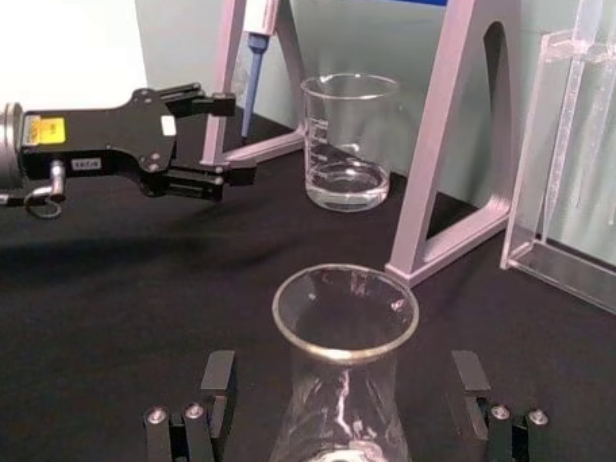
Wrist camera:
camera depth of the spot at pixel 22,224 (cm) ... 50
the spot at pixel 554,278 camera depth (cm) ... 41
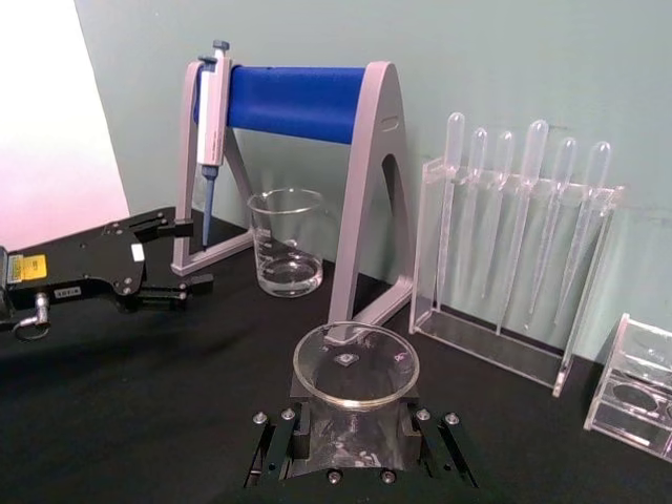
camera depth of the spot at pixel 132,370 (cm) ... 40
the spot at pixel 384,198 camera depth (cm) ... 50
